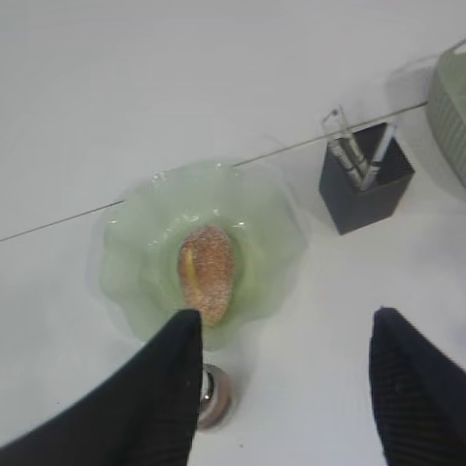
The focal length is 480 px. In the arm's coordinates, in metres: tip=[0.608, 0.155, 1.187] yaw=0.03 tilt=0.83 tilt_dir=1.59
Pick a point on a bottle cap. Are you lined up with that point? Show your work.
Bottle cap: at (216, 396)
Going straight down, the gripper lands at: (273, 428)
Gap right in the picture ≈ -0.047 m
Gap up in the picture ≈ 0.017 m
Picture right, in the arm's axes = (cos(yaw), sin(yaw)) = (cos(0.03), sin(0.03)) = (1.000, 0.030)
Picture up, in the arm's axes = (-sin(yaw), cos(yaw)) = (-0.030, 1.000)
Move = gap right × picture right + gap up × picture up = -0.047 × (1.000, 0.030) + 0.017 × (-0.030, 1.000) = (-0.048, 0.016) m
Target = tip + move = (0.608, 0.155) + (-0.048, 0.016) = (0.560, 0.171) m
Distance to move = √((-0.048)² + 0.016²) = 0.051 m
Lined up (within 0.02 m)? 0.051 ≥ 0.02, so no
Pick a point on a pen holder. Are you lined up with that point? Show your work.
Pen holder: at (364, 189)
Going straight down, the gripper lands at: (273, 428)
Gap right in the picture ≈ 0.101 m
Gap up in the picture ≈ 0.248 m
Picture right, in the arm's axes = (cos(yaw), sin(yaw)) = (cos(0.03), sin(0.03)) = (1.000, 0.030)
Picture up, in the arm's axes = (-sin(yaw), cos(yaw)) = (-0.030, 1.000)
Move = gap right × picture right + gap up × picture up = 0.101 × (1.000, 0.030) + 0.248 × (-0.030, 1.000) = (0.094, 0.251) m
Target = tip + move = (0.608, 0.155) + (0.094, 0.251) = (0.702, 0.406) m
Distance to move = √(0.094² + 0.251²) = 0.268 m
Lined up (within 0.02 m)? 0.268 ≥ 0.02, so no
